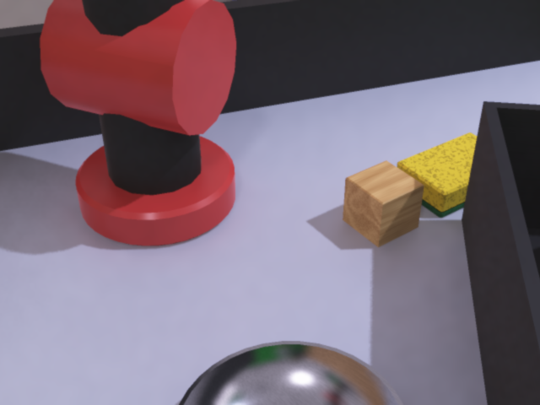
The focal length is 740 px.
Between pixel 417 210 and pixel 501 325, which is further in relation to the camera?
pixel 417 210

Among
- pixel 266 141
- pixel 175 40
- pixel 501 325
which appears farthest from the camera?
pixel 266 141

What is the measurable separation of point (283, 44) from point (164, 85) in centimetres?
27.8

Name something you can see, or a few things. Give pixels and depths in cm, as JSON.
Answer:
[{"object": "block", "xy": [382, 202], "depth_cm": 60.1}]

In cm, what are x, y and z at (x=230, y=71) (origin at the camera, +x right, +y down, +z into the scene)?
(-3.3, -11.0, 62.4)

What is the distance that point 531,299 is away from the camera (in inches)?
15.91

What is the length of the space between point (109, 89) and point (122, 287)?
15.5 centimetres

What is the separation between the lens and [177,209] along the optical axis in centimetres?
61.6

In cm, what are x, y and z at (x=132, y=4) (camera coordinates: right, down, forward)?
(-9.8, -14.1, 53.5)

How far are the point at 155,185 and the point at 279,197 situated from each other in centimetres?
12.2

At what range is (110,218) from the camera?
0.619m

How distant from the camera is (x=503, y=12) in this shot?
0.862 meters

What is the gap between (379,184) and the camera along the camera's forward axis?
62.1cm

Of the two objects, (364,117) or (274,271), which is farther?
(364,117)

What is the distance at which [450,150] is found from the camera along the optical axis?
700mm

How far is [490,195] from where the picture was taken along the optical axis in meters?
0.532

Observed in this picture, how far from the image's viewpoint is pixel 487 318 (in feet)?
1.685

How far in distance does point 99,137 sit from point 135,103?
0.225m
